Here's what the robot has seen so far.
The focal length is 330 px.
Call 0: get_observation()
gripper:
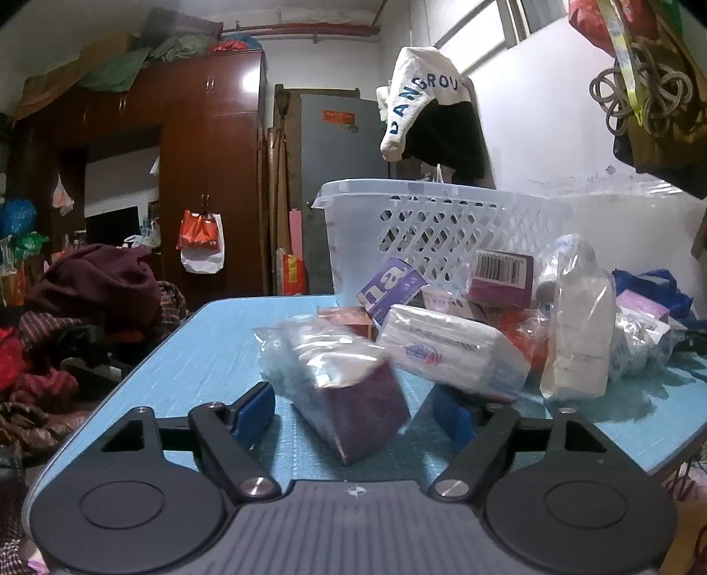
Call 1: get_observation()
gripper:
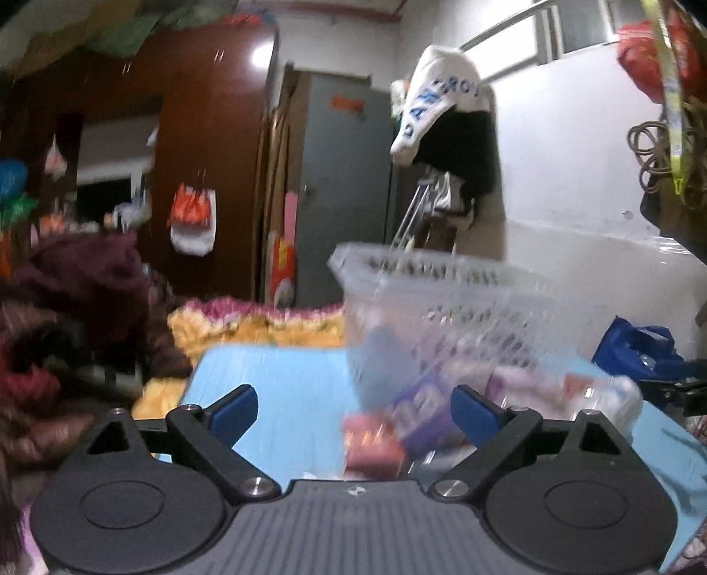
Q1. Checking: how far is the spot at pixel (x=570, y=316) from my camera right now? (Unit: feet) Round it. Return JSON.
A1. {"answer_ft": 1}

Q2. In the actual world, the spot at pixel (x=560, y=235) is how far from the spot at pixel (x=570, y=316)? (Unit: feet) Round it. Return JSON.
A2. {"answer_ft": 3}

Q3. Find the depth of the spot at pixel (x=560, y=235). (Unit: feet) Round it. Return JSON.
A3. {"answer_ft": 3}

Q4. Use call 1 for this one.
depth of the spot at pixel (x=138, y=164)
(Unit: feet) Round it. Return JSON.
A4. {"answer_ft": 7}

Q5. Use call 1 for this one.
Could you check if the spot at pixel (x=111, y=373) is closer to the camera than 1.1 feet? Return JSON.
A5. {"answer": false}

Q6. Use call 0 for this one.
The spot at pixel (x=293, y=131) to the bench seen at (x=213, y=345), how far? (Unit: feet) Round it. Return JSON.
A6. {"answer_ft": 9}

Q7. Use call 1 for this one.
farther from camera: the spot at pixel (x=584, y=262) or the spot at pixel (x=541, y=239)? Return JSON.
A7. {"answer": "spot at pixel (x=541, y=239)"}

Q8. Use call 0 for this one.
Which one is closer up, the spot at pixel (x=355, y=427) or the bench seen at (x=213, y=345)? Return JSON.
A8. {"answer": "spot at pixel (x=355, y=427)"}

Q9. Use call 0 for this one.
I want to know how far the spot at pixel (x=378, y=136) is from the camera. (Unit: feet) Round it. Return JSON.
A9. {"answer_ft": 9}

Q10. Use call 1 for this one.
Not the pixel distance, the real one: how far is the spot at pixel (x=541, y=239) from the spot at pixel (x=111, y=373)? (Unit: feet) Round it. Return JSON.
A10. {"answer_ft": 5}

